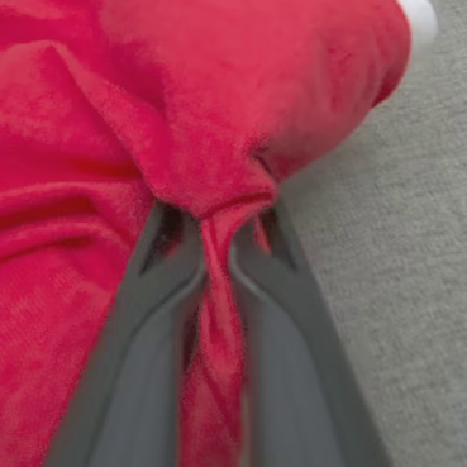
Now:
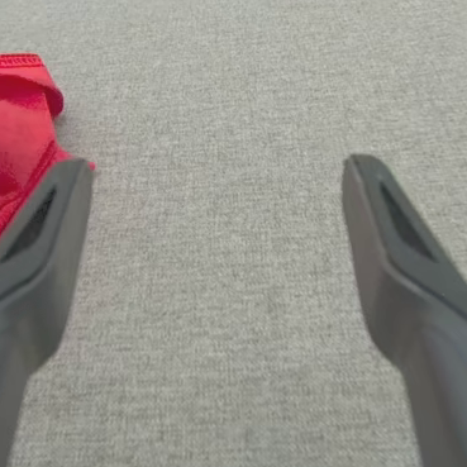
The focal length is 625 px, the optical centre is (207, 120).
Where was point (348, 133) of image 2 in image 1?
out of view
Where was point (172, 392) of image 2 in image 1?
out of view
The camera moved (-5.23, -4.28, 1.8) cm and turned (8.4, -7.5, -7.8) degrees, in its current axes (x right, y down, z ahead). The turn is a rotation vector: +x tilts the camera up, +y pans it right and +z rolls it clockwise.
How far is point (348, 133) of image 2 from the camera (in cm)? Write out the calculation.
Match in image 1: out of view, so can't triangulate
Depth: about 23.0 cm
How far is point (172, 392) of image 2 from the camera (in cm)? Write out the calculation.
Match in image 1: out of view, so can't triangulate
Depth: about 16.1 cm
